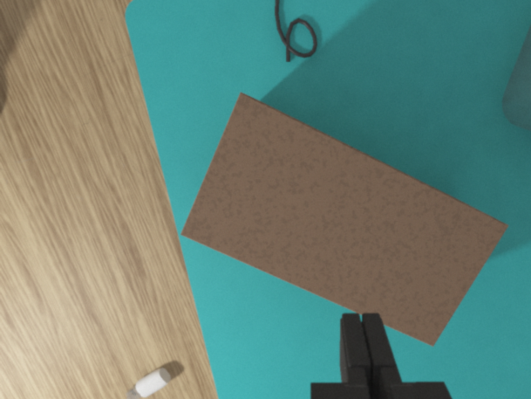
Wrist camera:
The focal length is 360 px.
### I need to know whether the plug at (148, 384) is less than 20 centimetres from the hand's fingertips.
no

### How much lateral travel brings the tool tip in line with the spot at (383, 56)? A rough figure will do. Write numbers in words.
right four centimetres

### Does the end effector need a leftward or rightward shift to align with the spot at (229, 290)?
left

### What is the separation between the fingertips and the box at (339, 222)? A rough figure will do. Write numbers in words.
eleven centimetres

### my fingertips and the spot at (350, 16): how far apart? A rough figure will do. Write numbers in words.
twenty-six centimetres

